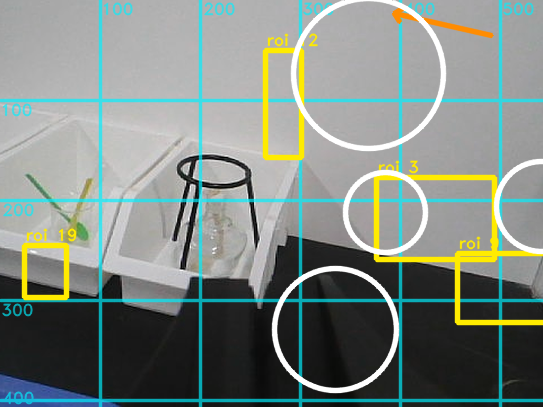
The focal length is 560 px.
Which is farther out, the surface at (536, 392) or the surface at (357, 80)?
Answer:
The surface at (357, 80).
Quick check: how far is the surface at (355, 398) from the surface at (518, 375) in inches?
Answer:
22.4 inches.
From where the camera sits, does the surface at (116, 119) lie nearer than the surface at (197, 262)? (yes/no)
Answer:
No.
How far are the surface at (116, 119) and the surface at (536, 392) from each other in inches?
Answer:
22.5 inches.
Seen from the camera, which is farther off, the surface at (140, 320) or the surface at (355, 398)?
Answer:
The surface at (140, 320).
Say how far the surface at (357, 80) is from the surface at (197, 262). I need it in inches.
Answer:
11.1 inches.
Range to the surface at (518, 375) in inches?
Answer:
22.6 inches.
